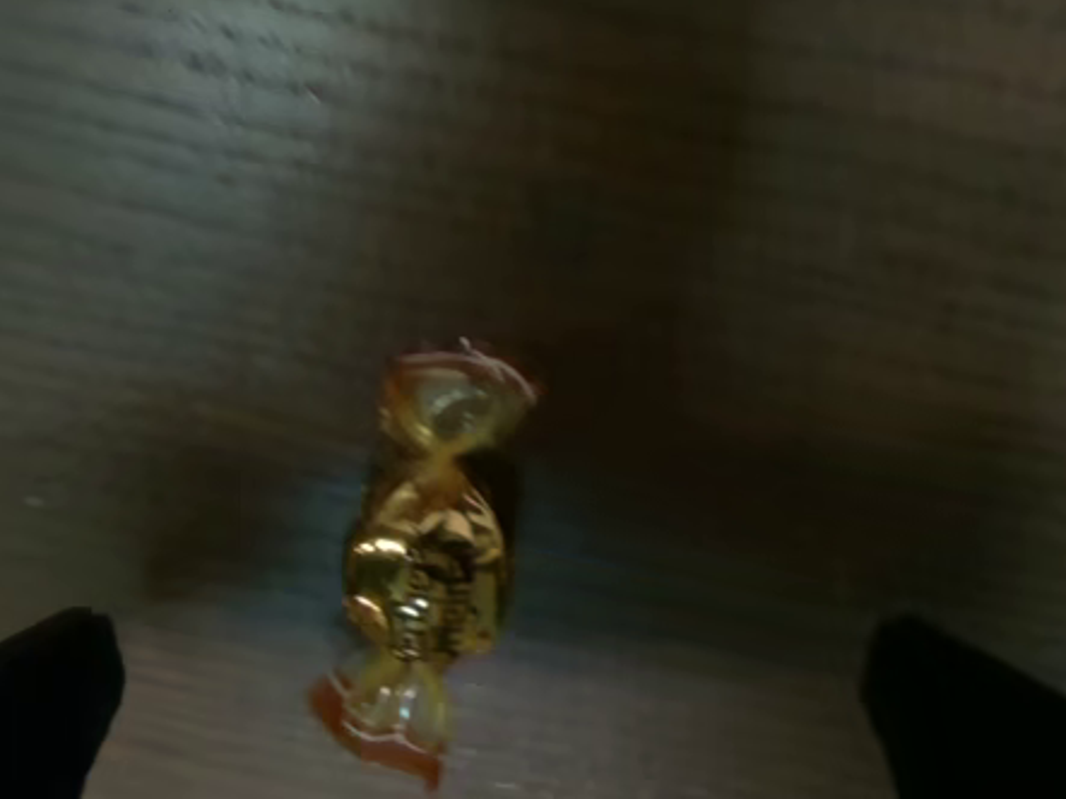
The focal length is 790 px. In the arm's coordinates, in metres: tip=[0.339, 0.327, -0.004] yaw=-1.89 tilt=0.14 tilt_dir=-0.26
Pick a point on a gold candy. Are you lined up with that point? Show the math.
Gold candy: at (424, 564)
Going straight down, the gripper lands at: (514, 568)
Error right in the picture ≈ -0.011 m
Error up in the picture ≈ 0.010 m
Picture right, in the arm's axes = (cos(yaw), sin(yaw)) = (cos(-1.89), sin(-1.89)) = (-0.314, -0.949)
Picture up, in the arm's axes = (-sin(yaw), cos(yaw)) = (0.949, -0.314)
Move = error right * picture right + error up * picture up = -0.011 * (-0.314, -0.949) + 0.010 * (0.949, -0.314) = (0.013, 0.007) m
Goal = tip + move = (0.339, 0.327) + (0.013, 0.007) = (0.352, 0.334) m
Length of the move = sqrt(0.013^2 + 0.007^2) = 0.015 m
Lined up (within 0.02 m)? 0.015 < 0.02, so yes
